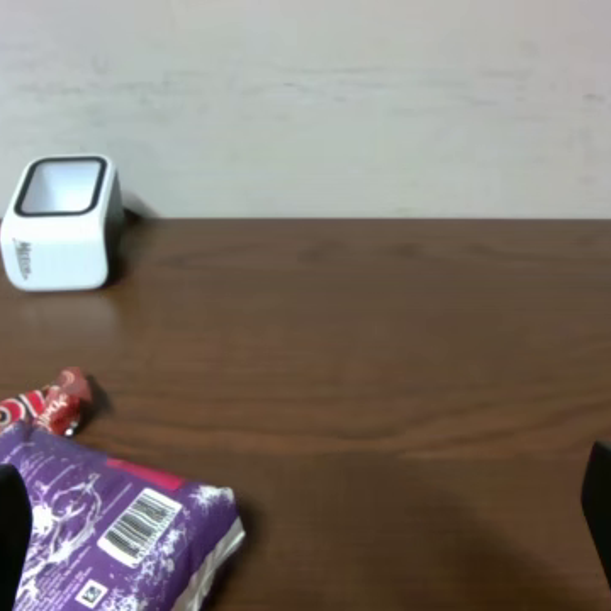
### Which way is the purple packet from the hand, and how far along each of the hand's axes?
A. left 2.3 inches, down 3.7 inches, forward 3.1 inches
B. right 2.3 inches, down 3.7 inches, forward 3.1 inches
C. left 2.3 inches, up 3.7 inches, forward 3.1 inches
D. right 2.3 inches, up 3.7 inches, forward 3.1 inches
A

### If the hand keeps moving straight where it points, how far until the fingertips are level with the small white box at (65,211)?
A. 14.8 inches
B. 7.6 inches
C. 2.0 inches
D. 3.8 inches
A

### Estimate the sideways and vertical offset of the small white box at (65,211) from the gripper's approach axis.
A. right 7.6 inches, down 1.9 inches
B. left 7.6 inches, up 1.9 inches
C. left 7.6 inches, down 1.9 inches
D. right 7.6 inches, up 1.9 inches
C

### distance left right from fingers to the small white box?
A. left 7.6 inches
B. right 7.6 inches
A

